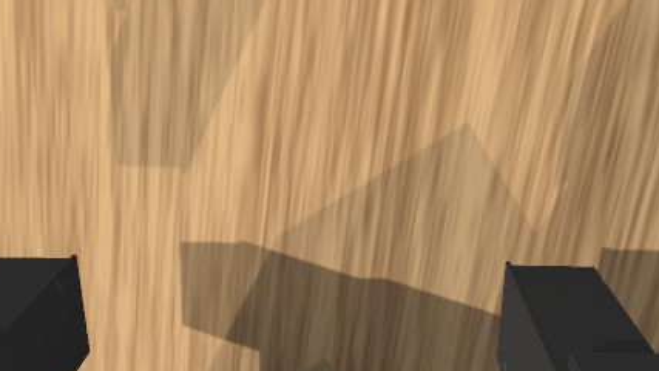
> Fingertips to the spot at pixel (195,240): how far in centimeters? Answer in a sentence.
From the end effector fingertips to the spot at pixel (195,240) it is 2.7 centimetres.
